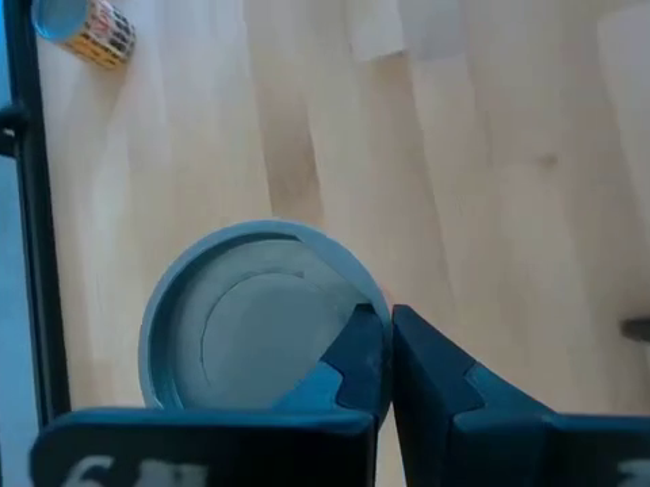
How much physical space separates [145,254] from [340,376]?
399 millimetres

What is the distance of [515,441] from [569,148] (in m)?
0.342

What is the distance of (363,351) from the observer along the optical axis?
78mm

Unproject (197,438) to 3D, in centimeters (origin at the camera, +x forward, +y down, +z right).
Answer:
(3.6, 1.6, -1.0)

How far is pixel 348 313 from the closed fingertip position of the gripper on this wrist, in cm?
0.9

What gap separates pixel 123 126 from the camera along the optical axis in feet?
1.462

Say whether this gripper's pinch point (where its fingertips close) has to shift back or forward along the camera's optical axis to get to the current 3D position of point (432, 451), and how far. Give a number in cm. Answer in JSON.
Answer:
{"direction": "back", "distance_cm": 4.1}

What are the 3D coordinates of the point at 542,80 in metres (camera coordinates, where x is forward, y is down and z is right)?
(0.335, -0.127, 0.170)

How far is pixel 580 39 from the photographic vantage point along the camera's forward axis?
12.98 inches

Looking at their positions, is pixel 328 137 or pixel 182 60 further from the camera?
pixel 182 60

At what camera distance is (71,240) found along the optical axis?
1.485ft

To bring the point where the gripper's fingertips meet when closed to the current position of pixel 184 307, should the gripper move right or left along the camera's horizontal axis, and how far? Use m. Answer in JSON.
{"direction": "left", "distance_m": 0.052}

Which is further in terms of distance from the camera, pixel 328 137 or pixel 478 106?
pixel 328 137

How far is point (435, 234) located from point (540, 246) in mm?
79

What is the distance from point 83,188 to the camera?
17.85 inches

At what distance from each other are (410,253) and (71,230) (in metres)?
0.344

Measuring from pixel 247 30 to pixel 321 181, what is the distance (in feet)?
0.547

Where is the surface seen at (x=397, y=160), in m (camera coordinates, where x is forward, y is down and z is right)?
(0.364, -0.069, 0.061)

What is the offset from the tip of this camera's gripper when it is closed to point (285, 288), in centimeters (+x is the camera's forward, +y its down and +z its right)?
(0.8, -0.8, -2.5)

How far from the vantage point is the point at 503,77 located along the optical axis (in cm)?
34.4

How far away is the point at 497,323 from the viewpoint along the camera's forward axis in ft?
1.084

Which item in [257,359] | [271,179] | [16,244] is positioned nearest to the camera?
[257,359]

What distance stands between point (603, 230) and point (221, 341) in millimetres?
306

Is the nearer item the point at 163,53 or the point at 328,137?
the point at 328,137

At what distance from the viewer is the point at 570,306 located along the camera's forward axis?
0.316 meters

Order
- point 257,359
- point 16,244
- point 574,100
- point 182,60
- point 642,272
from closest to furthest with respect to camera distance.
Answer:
point 257,359
point 642,272
point 574,100
point 182,60
point 16,244

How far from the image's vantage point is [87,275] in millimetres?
444
